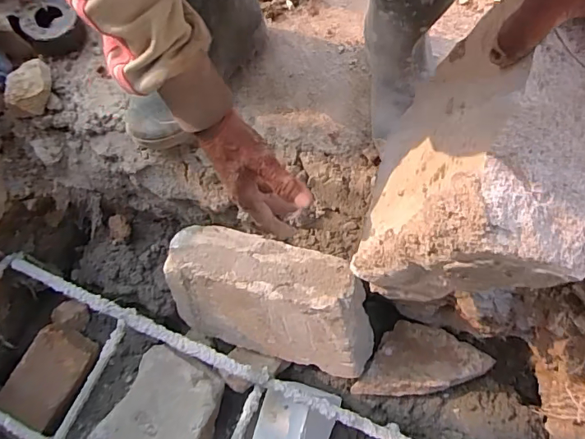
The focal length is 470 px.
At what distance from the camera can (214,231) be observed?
0.745 metres

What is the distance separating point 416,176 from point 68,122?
59.7 cm

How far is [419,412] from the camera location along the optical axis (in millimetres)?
792

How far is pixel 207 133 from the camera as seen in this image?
0.444m

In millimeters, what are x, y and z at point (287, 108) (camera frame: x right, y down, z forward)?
(-6, -166, 702)

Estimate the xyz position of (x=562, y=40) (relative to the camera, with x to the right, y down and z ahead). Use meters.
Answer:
(0.167, -0.111, 0.279)

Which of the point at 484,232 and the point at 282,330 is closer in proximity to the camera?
the point at 484,232

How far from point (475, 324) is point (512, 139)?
0.556 m

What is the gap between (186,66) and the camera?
411 millimetres

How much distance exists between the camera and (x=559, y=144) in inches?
11.63

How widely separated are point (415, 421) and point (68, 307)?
66.9 cm

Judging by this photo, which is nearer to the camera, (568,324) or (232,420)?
(568,324)

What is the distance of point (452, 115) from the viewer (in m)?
0.372

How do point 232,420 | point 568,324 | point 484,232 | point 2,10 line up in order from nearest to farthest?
1. point 484,232
2. point 568,324
3. point 2,10
4. point 232,420

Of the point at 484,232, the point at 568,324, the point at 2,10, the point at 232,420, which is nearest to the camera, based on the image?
the point at 484,232

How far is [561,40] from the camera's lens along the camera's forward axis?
279 millimetres

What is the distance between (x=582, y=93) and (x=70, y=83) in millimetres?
727

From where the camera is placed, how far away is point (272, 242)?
28.65 inches

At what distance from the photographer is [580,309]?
2.014 ft

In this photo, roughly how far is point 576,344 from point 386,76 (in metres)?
0.462

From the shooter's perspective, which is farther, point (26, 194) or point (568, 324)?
point (26, 194)

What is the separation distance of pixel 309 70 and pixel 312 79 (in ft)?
0.059

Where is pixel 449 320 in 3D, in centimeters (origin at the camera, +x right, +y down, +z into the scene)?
(28.4, 18.2, 82.7)
